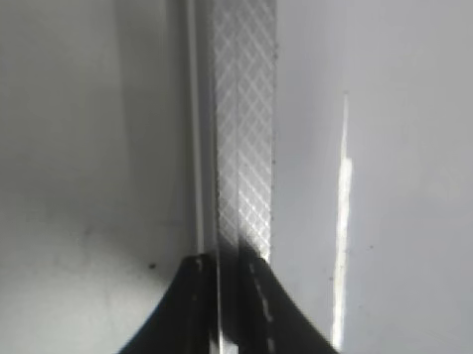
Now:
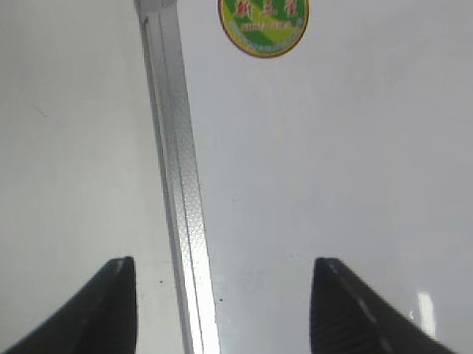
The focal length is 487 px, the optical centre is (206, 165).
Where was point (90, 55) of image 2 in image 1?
out of view
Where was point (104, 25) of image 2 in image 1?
out of view
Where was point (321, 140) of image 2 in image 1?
out of view
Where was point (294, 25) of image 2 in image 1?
out of view
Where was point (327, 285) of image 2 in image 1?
on the gripper
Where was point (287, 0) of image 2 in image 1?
out of view
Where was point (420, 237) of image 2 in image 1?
out of view
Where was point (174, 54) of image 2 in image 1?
out of view
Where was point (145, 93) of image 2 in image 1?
out of view
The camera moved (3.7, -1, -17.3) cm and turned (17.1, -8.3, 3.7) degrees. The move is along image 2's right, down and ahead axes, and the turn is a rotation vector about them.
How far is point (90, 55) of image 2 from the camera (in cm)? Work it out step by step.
Match in image 1: out of view, so can't triangulate
Estimated depth ≈ 26.8 cm
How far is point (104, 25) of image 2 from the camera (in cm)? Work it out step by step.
Match in image 1: out of view, so can't triangulate
Estimated depth ≈ 26.9 cm
